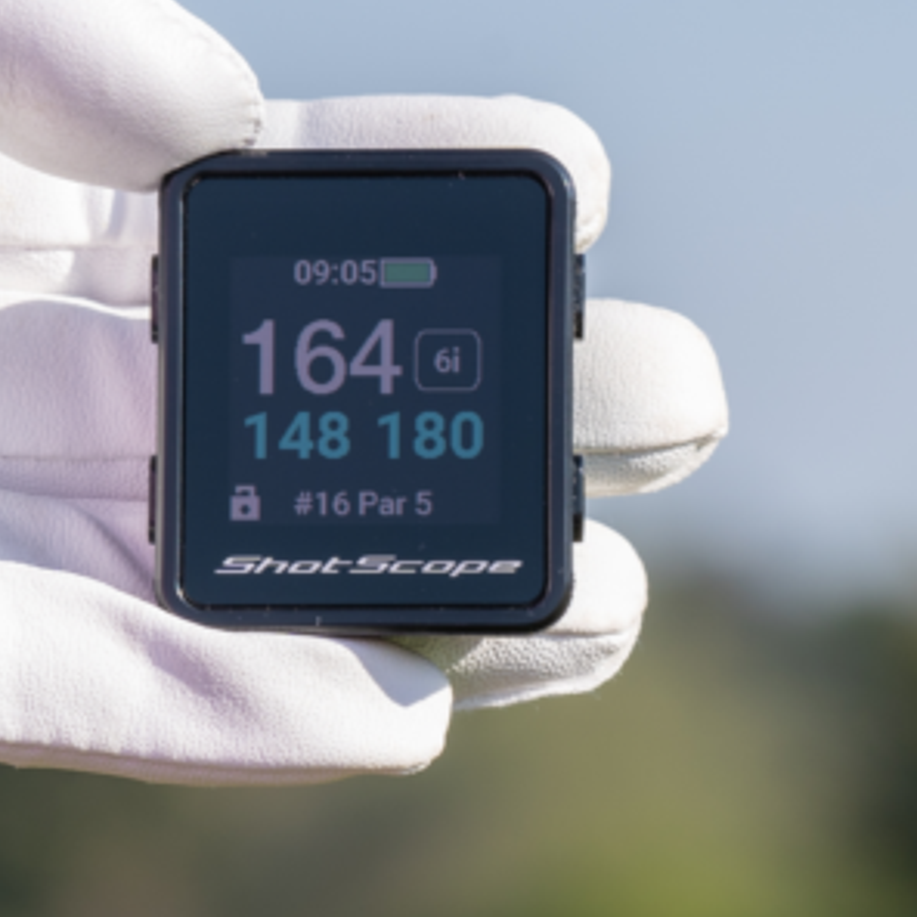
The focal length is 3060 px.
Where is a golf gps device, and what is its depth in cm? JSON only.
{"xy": [367, 391], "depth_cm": 31.8}
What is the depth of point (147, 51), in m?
0.306
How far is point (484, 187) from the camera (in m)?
0.321
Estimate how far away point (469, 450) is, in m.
0.318
